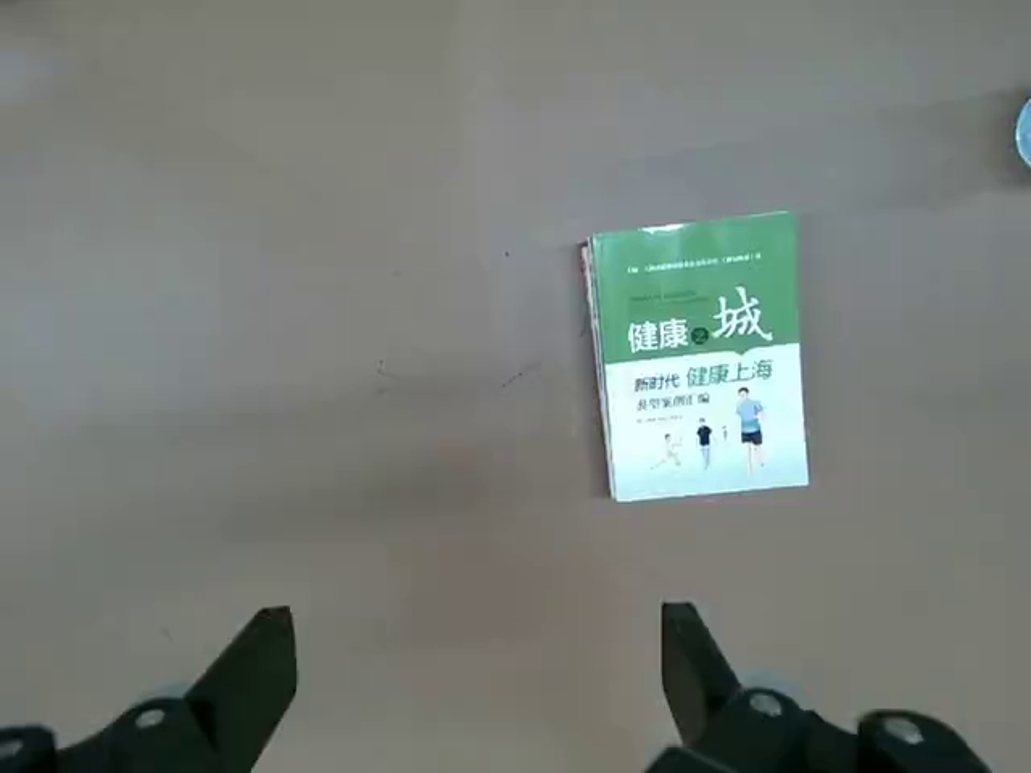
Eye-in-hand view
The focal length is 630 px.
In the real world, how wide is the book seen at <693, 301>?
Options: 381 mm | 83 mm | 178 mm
178 mm
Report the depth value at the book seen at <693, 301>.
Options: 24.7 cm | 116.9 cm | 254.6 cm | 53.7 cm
53.7 cm
